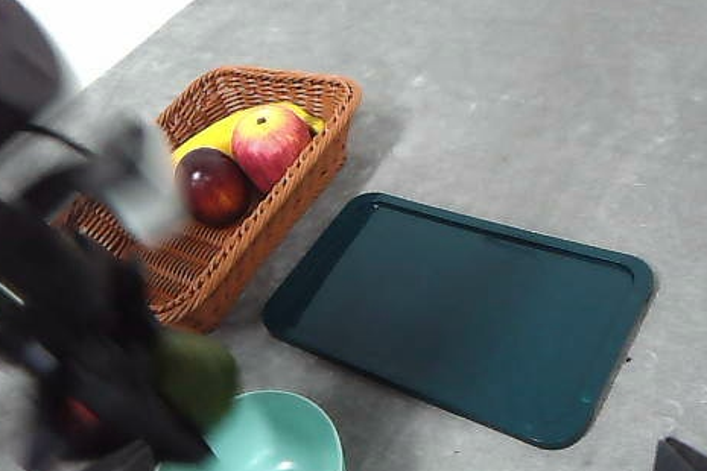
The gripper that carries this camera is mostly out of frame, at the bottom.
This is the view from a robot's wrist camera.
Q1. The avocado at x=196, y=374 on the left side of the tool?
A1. yes

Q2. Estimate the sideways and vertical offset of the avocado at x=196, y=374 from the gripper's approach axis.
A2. 4.1 in to the left and 3.5 in down

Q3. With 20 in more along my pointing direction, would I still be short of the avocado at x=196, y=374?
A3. no

